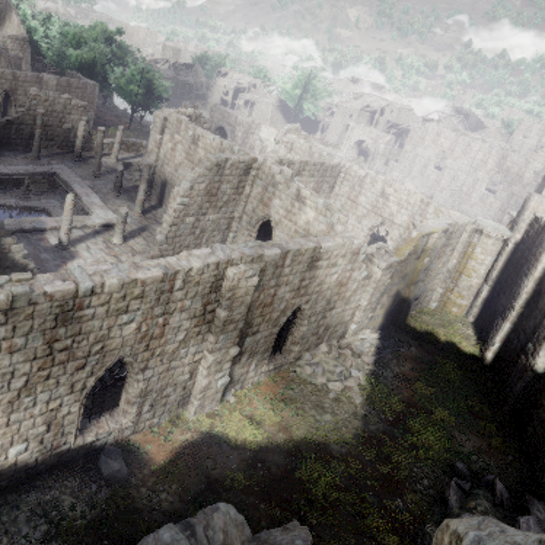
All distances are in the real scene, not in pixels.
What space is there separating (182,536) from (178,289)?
244 inches

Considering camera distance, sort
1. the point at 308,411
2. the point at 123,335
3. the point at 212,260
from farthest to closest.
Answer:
1. the point at 308,411
2. the point at 212,260
3. the point at 123,335

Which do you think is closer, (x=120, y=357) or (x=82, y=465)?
(x=120, y=357)

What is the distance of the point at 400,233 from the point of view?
3275cm

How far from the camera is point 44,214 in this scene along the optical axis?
28.2 metres

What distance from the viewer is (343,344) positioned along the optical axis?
24.5 meters

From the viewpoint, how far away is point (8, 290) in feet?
32.5

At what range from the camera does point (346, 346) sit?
24474 mm

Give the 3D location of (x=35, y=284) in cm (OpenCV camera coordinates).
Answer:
(-559, 27, 1059)

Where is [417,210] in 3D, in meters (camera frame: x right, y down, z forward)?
(9.43, -4.26, 31.53)

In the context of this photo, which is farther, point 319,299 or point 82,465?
point 319,299

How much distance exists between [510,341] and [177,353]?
18441 mm

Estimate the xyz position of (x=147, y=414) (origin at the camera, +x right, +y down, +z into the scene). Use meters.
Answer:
(-4.30, 4.74, 16.17)

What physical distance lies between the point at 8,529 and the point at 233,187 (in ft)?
64.3

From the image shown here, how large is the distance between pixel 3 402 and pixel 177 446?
657cm

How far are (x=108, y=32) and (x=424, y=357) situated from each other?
66.8 m

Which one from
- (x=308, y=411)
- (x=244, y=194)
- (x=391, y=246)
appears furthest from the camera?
(x=391, y=246)

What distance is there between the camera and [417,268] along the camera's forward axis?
87.2 ft

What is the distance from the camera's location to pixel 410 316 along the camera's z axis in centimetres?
3001

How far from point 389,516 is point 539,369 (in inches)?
400

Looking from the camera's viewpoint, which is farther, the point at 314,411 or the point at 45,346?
the point at 314,411

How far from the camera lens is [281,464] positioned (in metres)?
17.0

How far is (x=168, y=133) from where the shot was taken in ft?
108
